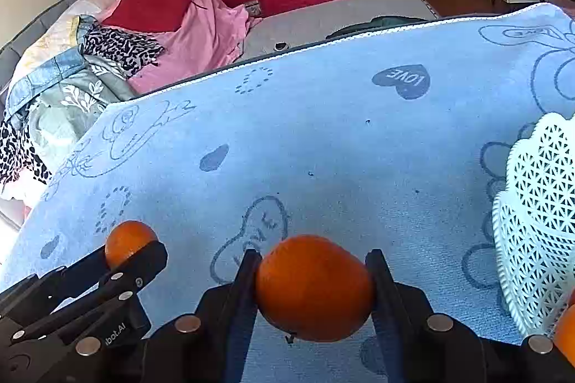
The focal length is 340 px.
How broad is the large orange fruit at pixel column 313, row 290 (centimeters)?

3.6 centimeters.

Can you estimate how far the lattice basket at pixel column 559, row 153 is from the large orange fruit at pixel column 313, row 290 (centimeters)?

18.3 centimeters.

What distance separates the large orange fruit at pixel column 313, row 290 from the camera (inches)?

3.6 inches.

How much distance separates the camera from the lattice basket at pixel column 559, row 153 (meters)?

0.174 meters.

